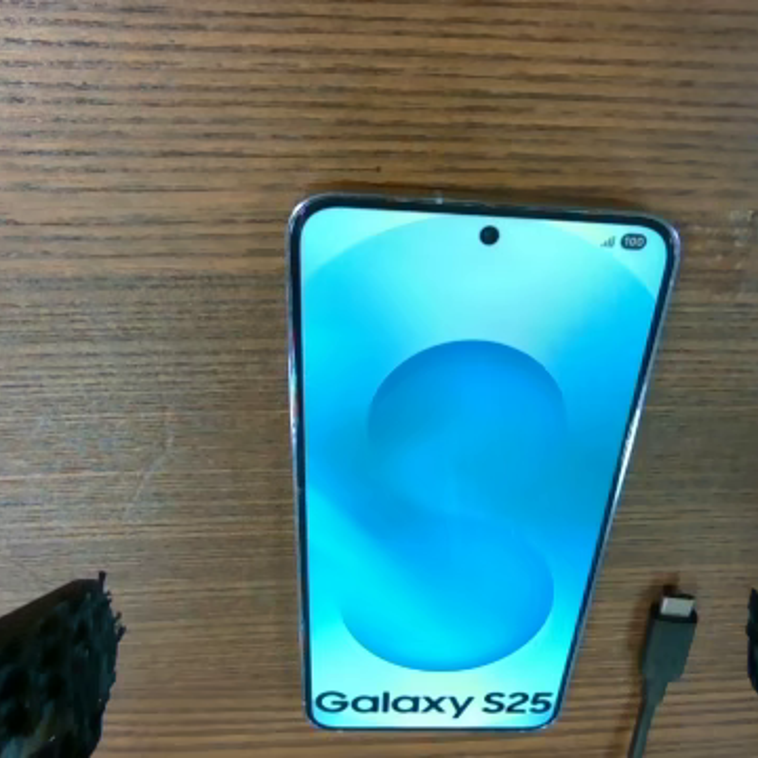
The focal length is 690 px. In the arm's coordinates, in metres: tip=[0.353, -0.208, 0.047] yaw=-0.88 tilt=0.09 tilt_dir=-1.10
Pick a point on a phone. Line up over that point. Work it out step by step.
Phone: at (455, 422)
Where the gripper would land: (419, 434)
Error right in the image ≈ 0.007 m
Error up in the image ≈ 0.002 m
Image right, in the arm's axes = (cos(yaw), sin(yaw)) = (cos(-0.88), sin(-0.88)) = (0.637, -0.771)
Image up, in the arm's axes = (-sin(yaw), cos(yaw)) = (0.771, 0.637)
Move = error right * image right + error up * image up = 0.007 * (0.637, -0.771) + 0.002 * (0.771, 0.637) = (0.006, -0.004) m
Target = tip + move = (0.353, -0.208) + (0.006, -0.004) = (0.359, -0.212) m
Length of the move = sqrt(0.006^2 + (-0.004)^2) = 0.007 m
Lined up to begin with (within 0.02 m)? 0.007 < 0.02, so yes
